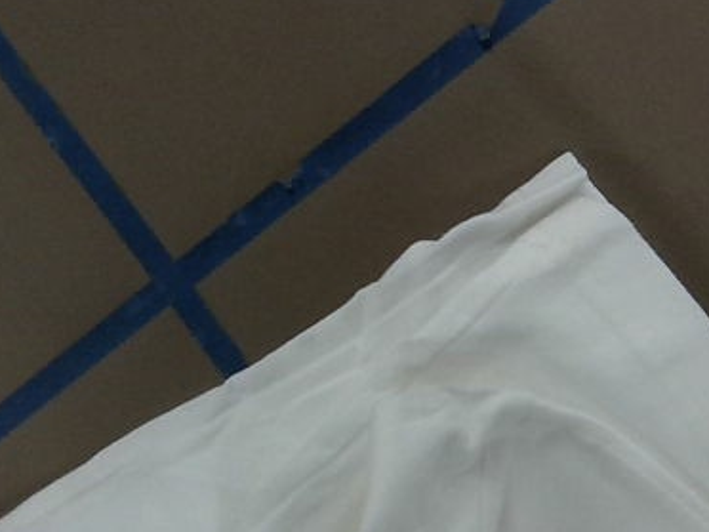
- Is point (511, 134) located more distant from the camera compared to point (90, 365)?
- nope
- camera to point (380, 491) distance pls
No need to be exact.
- roughly 27 cm
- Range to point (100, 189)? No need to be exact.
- roughly 29 cm
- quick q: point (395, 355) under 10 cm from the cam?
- nope
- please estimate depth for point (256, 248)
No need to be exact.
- roughly 28 cm
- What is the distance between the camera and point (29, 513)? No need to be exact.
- roughly 30 cm
